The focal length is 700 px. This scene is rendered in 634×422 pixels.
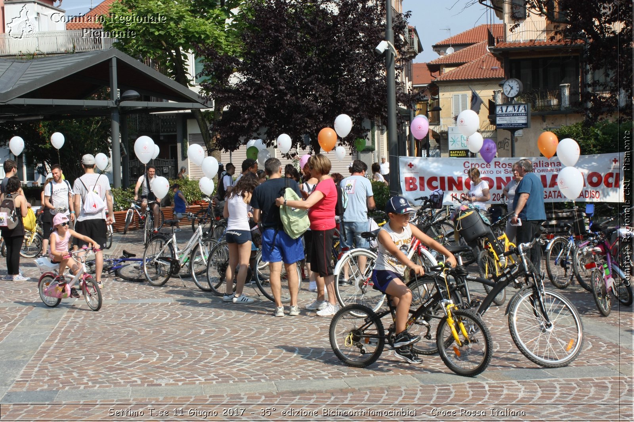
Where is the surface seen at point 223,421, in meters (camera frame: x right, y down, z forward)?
(-0.65, 1.47, 4.87)

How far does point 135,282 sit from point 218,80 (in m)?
9.33

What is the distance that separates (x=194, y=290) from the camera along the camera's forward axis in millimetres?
10375

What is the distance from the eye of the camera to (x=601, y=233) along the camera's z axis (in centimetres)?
877

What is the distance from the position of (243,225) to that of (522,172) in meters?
4.07

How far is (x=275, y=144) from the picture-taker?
2178 centimetres

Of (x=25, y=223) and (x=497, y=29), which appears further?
(x=497, y=29)

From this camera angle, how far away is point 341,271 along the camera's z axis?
338 inches

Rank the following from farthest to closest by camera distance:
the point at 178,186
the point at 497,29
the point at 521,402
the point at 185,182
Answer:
the point at 497,29, the point at 185,182, the point at 178,186, the point at 521,402

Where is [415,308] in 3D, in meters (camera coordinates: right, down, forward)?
(0.86, 0.86, 6.11)

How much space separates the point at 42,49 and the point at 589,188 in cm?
3588

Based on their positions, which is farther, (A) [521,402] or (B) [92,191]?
(B) [92,191]

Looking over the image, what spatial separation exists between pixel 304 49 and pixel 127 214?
255 inches

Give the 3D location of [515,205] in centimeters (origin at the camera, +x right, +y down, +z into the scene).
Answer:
(282, -8, 991)

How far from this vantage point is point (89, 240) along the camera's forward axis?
9.58 metres

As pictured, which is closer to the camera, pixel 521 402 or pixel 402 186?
pixel 521 402

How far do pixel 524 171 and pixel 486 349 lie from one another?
503 cm

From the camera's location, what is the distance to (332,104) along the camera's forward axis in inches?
707

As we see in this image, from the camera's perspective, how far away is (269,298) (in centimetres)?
934

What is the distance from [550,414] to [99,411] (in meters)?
3.20

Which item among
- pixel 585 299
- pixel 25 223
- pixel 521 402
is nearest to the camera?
pixel 521 402

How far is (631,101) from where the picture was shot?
13133 mm

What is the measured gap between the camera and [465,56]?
70438 mm
